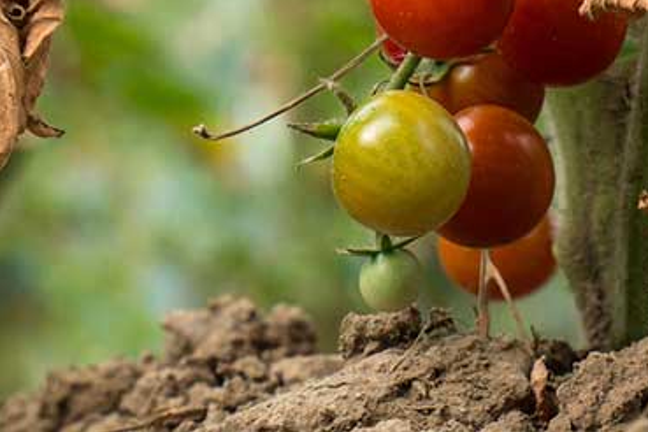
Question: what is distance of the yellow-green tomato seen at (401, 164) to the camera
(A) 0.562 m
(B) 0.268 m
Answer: (A)

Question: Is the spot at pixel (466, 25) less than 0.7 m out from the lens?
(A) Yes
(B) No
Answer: (A)

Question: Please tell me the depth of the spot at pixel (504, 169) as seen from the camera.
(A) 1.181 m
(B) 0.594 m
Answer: (B)

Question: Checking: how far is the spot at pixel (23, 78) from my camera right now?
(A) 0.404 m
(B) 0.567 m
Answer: (B)

